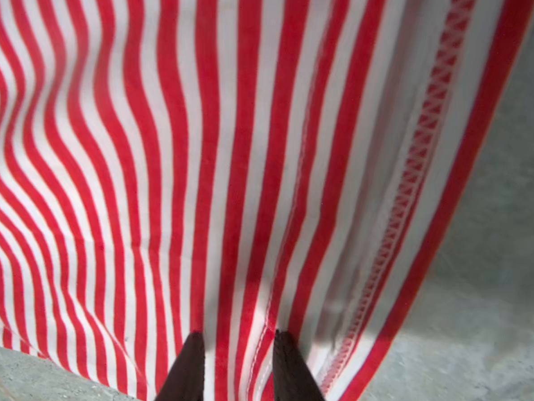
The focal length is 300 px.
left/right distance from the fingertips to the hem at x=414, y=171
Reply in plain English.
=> Measured sideways from the fingers, the position of the hem at x=414, y=171 is 43 millimeters right.
